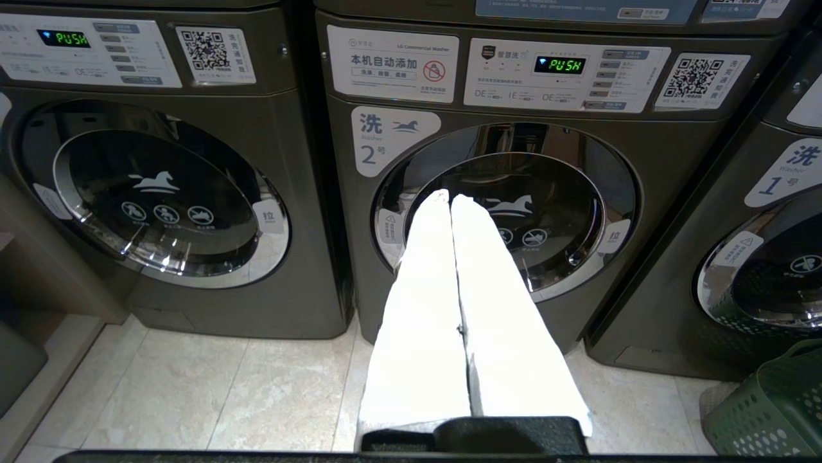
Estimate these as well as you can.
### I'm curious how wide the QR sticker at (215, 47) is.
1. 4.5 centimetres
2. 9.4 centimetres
2

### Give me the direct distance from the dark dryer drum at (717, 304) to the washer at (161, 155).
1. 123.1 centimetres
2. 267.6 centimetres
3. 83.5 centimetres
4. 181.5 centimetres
1

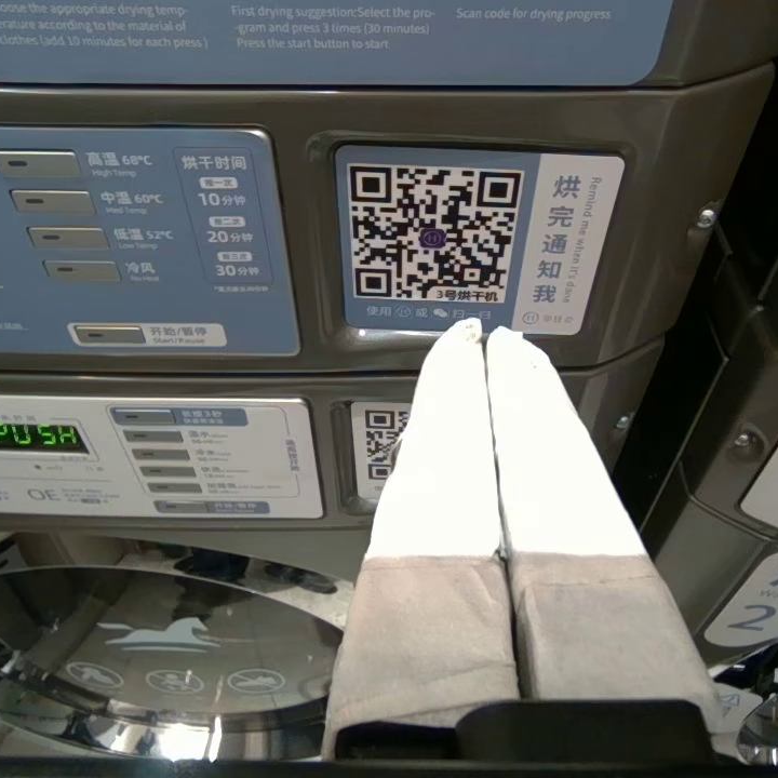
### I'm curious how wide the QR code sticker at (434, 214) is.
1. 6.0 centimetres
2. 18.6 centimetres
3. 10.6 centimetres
1

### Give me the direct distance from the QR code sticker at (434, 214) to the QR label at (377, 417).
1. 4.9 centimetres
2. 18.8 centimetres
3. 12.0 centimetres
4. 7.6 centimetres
3

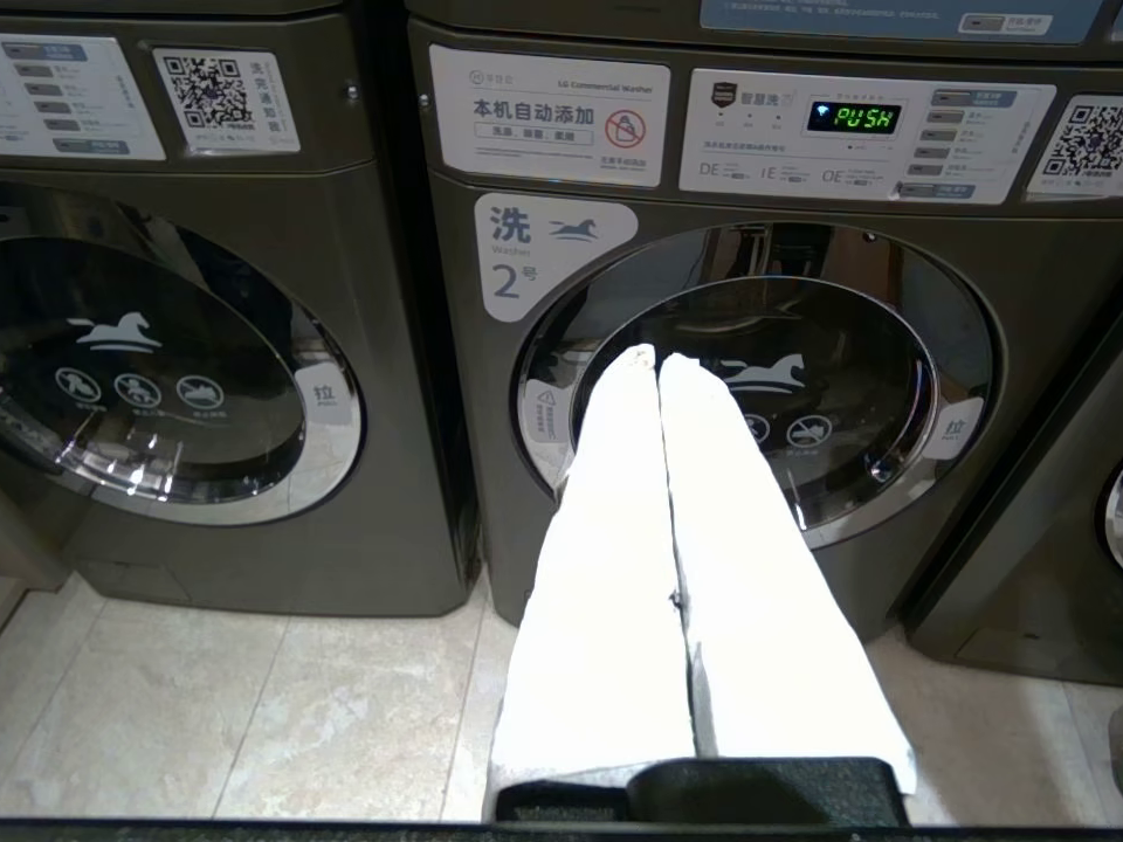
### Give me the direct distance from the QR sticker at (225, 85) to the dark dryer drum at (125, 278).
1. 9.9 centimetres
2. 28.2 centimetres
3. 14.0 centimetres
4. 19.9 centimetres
2

